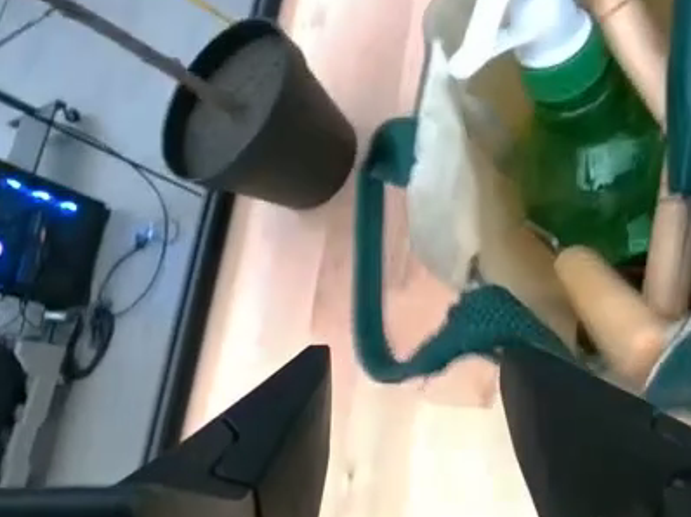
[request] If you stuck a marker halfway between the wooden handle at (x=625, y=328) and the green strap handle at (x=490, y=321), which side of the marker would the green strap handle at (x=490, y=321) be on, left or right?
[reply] Left
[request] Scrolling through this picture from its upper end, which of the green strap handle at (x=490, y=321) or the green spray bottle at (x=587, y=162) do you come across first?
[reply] The green spray bottle
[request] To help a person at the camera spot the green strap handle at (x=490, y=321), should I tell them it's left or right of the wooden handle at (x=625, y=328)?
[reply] Left
